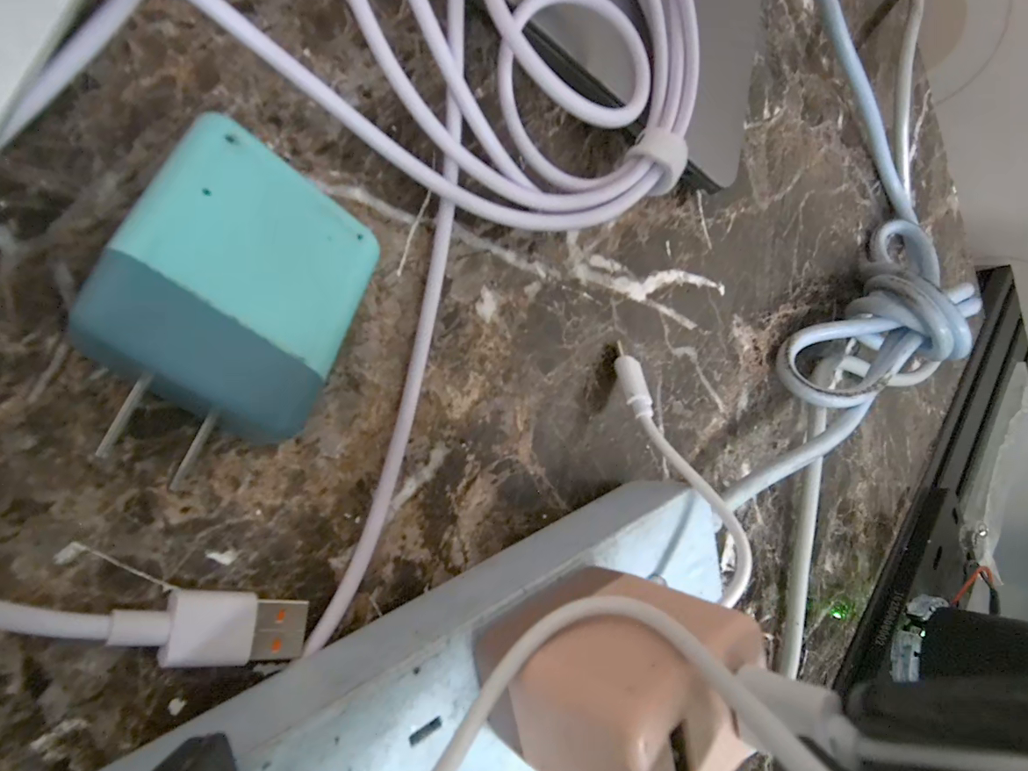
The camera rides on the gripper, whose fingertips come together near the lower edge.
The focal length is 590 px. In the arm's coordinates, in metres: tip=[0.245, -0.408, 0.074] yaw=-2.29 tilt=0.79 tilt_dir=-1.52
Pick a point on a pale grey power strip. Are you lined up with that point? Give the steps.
Pale grey power strip: pixel (337, 732)
Where the gripper would land if lowered straight down: (408, 706)
Error right in the picture ~ -0.015 m
Error up in the picture ~ -0.001 m
Picture right, in the arm's axes = (cos(yaw), sin(yaw)) = (cos(-2.29), sin(-2.29)) = (-0.659, -0.752)
Picture up, in the arm's axes = (-sin(yaw), cos(yaw)) = (0.752, -0.659)
Move = error right * picture right + error up * picture up = -0.015 * (-0.659, -0.752) + (-0.001) * (0.752, -0.659) = (0.009, 0.012) m
New position = tip + move = (0.245, -0.408) + (0.009, 0.012) = (0.254, -0.396) m
Length of the move = sqrt(0.009**2 + 0.012**2) = 0.015 m
Lined up (within 0.02 m)? 0.015 < 0.02, so yes
